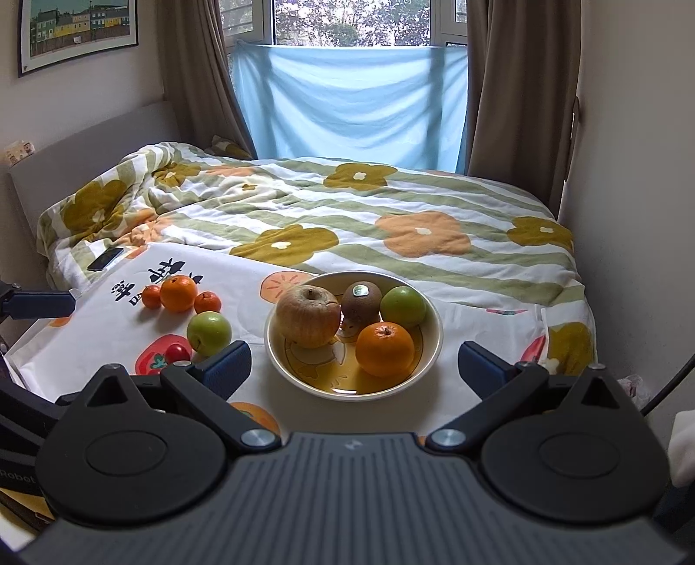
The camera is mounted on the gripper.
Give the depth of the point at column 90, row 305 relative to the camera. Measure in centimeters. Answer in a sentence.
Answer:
Relative to the camera, the point at column 90, row 305 sits at a depth of 42.4 centimeters.
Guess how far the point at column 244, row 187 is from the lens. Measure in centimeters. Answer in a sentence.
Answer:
In camera coordinates, the point at column 244, row 187 has a depth of 123.2 centimeters.
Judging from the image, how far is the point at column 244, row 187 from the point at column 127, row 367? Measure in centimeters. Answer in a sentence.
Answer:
In the real scene, the point at column 244, row 187 and the point at column 127, row 367 are separated by 101.5 centimeters, point to point.
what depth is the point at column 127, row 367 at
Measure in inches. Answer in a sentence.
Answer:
The point at column 127, row 367 has a depth from the camera of 13.2 inches.
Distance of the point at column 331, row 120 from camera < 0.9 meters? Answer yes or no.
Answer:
no
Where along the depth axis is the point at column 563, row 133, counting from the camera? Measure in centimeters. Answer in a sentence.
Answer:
The estimated depth of the point at column 563, row 133 from the camera is 109.0 centimeters.
